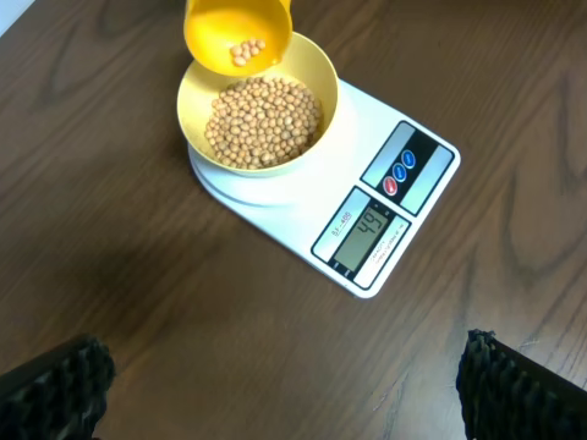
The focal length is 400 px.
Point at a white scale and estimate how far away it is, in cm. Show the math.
Position in the image: (343, 209)
Edge pixels: (272, 237), (367, 94)
Apparent size = sqrt((367 - 272)^2 + (237 - 94)^2) = 172 px
Physical size: about 15.0 cm
Depth = focal length * physical size / apparent size = 400 * 15.0 / 172 = 34.9 cm
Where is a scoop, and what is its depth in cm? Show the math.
Position in the image: (224, 22)
Edge pixels: (185, 38), (290, 38)
Apparent size = 290 - 185 = 105 px
Physical size: about 6.3 cm
Depth = focal length * physical size / apparent size = 400 * 6.3 / 105 = 24.0 cm
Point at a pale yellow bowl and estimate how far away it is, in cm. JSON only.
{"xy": [305, 66], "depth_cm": 31.4}
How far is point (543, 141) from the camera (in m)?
0.345
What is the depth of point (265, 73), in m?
0.335
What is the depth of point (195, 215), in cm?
35.1
